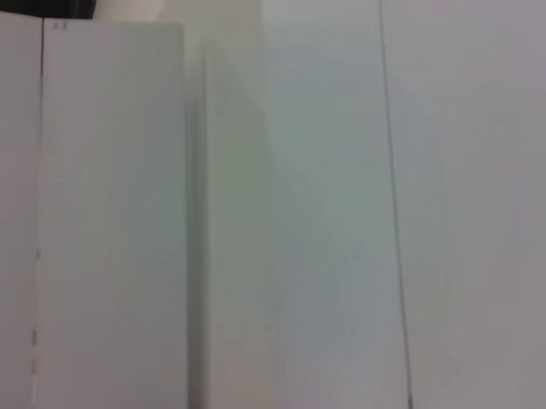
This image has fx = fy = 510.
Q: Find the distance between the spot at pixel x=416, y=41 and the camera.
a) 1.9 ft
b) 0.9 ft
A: a)
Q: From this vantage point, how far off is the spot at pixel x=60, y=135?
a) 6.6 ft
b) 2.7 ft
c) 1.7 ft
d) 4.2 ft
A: d)
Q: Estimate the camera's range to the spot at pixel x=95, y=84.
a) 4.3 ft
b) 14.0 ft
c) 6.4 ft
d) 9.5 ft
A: a)
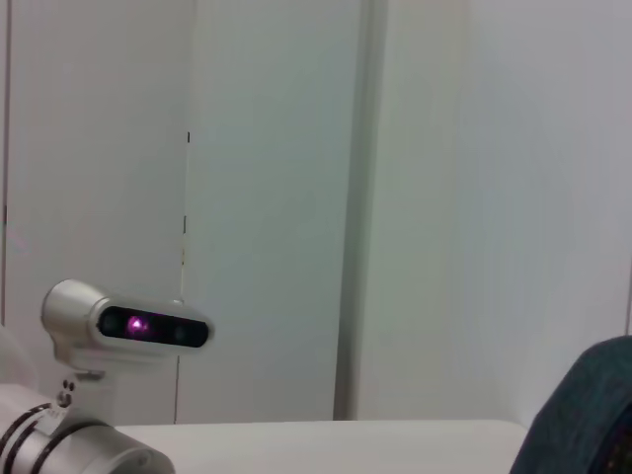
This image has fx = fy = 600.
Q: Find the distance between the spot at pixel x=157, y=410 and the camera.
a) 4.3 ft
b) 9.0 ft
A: a)
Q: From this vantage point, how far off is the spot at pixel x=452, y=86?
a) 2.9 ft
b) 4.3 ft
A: a)
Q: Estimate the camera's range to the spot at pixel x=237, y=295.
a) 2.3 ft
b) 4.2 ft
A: b)
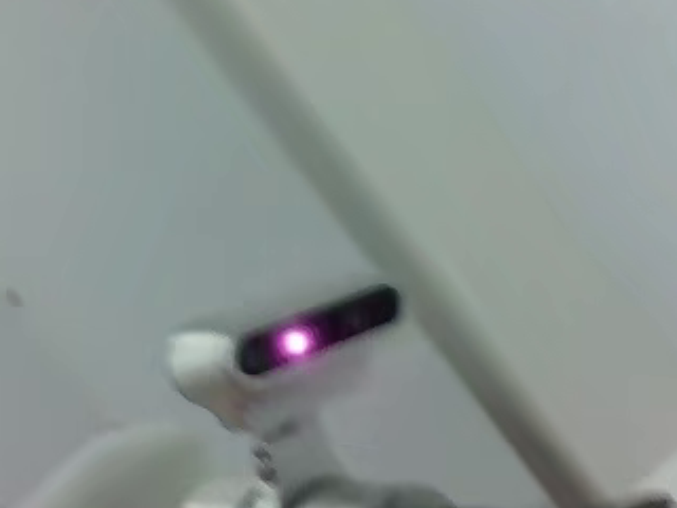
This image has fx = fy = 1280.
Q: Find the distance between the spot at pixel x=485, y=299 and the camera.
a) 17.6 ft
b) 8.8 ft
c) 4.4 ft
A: c)
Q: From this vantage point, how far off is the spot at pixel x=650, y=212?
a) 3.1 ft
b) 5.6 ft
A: a)
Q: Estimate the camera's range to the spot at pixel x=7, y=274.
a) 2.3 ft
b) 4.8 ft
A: b)
